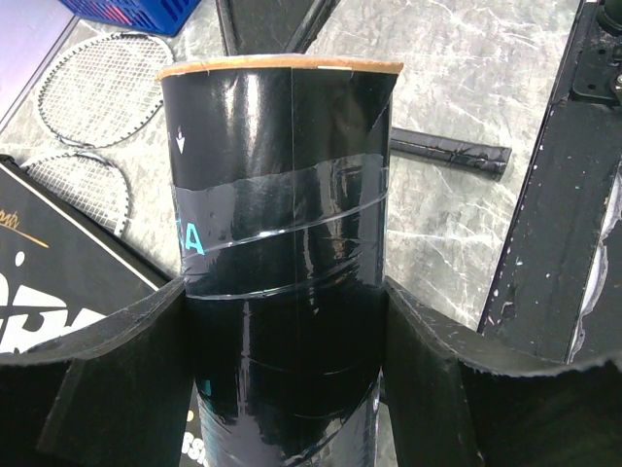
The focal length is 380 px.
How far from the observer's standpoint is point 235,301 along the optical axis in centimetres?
10.0

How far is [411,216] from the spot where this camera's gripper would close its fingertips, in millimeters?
231

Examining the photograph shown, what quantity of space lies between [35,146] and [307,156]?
0.61 metres

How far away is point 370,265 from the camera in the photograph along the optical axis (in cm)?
10.9

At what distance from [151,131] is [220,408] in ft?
1.49

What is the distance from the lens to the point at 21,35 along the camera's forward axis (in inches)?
23.97

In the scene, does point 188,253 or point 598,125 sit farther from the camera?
point 598,125

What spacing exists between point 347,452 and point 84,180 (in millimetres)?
497

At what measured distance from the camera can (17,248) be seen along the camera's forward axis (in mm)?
439

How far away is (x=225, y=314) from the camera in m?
0.10

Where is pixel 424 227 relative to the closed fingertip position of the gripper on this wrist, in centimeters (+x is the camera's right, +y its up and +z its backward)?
(11.0, 2.6, -19.8)

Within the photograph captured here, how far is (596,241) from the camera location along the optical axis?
301 millimetres

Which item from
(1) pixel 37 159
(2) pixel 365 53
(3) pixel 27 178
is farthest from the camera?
(1) pixel 37 159

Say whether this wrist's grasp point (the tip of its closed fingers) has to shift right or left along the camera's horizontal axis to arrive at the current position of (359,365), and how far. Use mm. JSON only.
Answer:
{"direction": "right", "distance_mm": 20}

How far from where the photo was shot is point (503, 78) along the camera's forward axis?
0.38 metres

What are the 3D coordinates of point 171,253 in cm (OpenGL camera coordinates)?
(-15.0, -1.9, -41.3)

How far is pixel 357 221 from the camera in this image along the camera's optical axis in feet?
0.33

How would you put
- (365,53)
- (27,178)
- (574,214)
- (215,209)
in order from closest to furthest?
1. (215,209)
2. (574,214)
3. (365,53)
4. (27,178)

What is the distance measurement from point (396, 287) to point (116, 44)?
0.63 meters

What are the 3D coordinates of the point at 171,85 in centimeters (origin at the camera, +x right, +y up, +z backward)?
(-3.4, 3.7, -9.2)

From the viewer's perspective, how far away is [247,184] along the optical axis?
9.1 centimetres

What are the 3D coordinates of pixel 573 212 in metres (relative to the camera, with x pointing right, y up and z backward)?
(0.221, 0.020, -0.315)

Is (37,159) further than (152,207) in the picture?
Yes

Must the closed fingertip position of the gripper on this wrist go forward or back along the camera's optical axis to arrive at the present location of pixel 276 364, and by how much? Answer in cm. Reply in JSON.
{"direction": "back", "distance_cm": 4.6}

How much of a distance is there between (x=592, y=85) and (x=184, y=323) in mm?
408

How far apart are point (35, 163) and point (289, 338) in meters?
0.58
